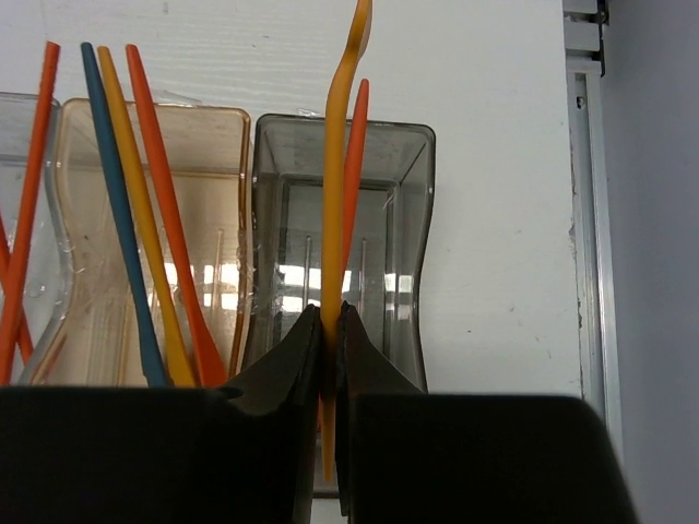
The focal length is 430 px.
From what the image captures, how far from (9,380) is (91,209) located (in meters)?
0.093

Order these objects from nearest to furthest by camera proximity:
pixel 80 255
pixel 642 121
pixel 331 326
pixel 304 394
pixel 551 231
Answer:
pixel 304 394, pixel 331 326, pixel 80 255, pixel 551 231, pixel 642 121

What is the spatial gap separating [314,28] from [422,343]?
203 mm

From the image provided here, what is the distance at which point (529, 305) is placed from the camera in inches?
9.90

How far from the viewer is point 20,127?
216mm

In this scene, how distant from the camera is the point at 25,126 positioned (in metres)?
0.216

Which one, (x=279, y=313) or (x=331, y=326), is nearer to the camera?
(x=331, y=326)

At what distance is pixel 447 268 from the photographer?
0.823 ft

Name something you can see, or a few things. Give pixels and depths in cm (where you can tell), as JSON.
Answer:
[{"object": "metal rail", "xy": [584, 163], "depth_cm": 29.0}, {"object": "red utensil", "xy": [357, 153]}, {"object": "yellow-orange utensil", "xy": [336, 163], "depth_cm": 12.0}]

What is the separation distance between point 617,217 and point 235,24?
27.8 centimetres

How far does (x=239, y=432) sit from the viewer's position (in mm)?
45

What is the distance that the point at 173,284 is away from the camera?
0.678ft

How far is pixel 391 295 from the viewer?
24.4 centimetres

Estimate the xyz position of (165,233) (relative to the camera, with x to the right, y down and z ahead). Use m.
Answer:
(-0.086, -0.016, 0.198)

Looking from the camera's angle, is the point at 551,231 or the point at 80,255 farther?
the point at 551,231

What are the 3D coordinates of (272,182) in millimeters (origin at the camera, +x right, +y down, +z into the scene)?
(-40, -44, 219)

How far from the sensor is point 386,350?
0.785ft

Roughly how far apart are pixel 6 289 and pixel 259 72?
0.177m
